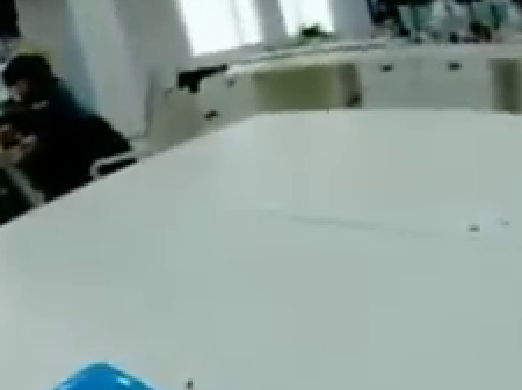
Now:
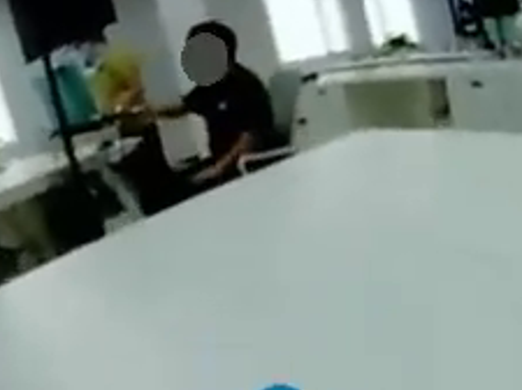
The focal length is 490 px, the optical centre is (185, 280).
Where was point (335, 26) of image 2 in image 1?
[248, 19]
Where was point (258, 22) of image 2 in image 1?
[170, 16]
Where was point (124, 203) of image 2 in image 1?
[32, 200]
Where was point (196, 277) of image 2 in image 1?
[67, 265]
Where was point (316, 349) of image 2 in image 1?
[173, 330]
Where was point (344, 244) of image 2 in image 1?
[219, 223]
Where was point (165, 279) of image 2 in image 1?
[38, 270]
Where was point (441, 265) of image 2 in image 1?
[319, 238]
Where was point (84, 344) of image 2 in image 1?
out of view
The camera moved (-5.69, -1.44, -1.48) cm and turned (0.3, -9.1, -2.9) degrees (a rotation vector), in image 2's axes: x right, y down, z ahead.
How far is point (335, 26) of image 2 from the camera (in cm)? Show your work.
Same point in image 1: (248, 19)
Lens distortion: too large to triangulate
Depth ≈ 486.8 cm
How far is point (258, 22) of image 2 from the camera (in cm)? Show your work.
Same point in image 1: (170, 16)
Lens distortion: too large to triangulate
Depth ≈ 378.0 cm
